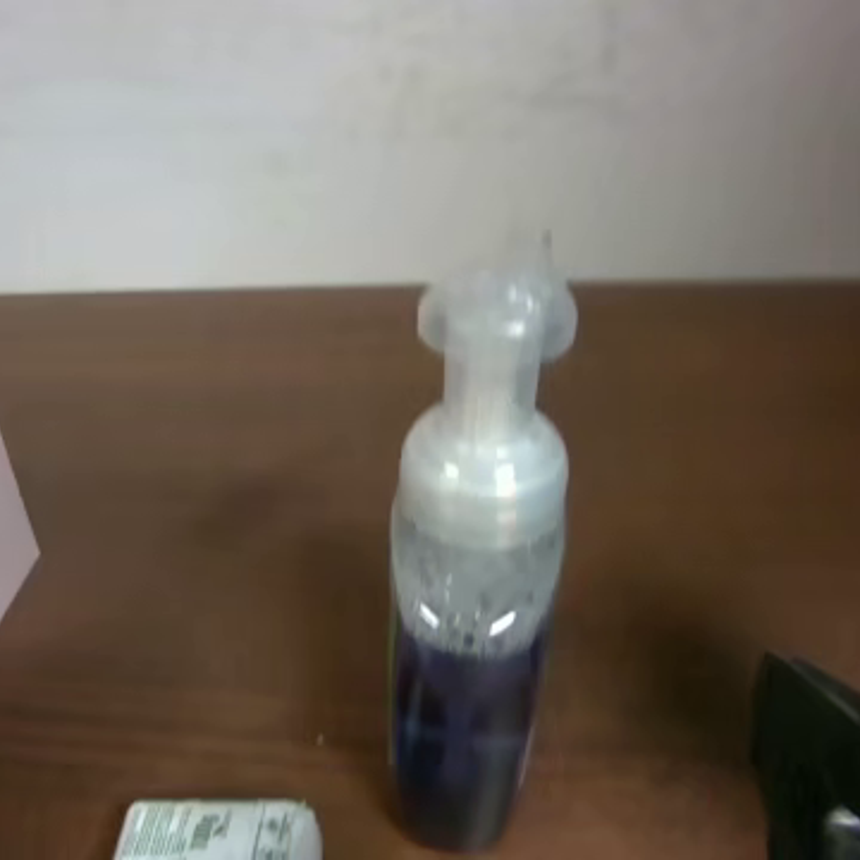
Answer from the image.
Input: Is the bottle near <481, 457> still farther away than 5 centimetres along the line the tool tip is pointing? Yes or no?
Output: yes
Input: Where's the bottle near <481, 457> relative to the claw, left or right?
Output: right
